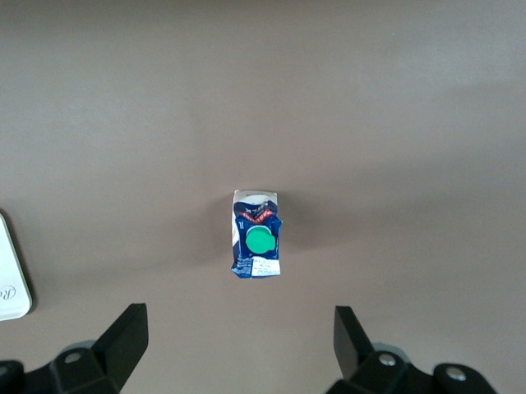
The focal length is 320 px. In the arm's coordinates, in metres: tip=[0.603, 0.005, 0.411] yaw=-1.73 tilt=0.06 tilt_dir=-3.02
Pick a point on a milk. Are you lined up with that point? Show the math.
Milk: pixel (256, 237)
Spot straight below the gripper: (251, 201)
Gap right in the image ≈ 0.006 m
Gap up in the image ≈ -0.028 m
Image right, in the arm's axes = (cos(yaw), sin(yaw)) = (cos(-1.73), sin(-1.73)) = (-0.159, -0.987)
Image up, in the arm's axes = (-sin(yaw), cos(yaw)) = (0.987, -0.159)
Move = gap right * image right + gap up * image up = 0.006 * (-0.159, -0.987) + (-0.028) * (0.987, -0.159) = (-0.029, -0.001) m
New position = tip + move = (0.603, 0.005) + (-0.029, -0.001) = (0.574, 0.004) m
Length of the move = sqrt((-0.029)^2 + (-0.001)^2) = 0.029 m
Lined up (within 0.02 m)? 0.029 >= 0.02, so no
